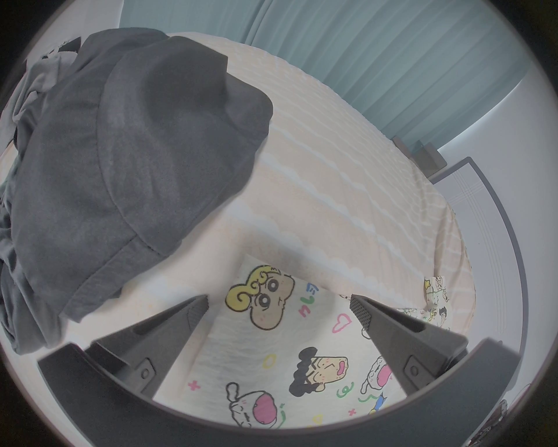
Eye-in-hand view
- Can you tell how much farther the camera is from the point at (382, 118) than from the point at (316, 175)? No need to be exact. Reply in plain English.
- Looks like 28 in.
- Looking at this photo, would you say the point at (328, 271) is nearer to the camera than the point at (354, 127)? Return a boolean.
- true
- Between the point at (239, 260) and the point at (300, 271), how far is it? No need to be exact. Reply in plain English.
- Somewhere around 2 in.
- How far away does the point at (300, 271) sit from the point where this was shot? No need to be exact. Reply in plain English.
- Somewhere near 5 in.
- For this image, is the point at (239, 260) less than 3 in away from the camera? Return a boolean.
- false
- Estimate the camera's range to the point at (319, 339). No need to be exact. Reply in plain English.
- Close to 4 in.
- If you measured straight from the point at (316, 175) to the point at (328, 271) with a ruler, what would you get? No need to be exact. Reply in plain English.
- Roughly 5 in.
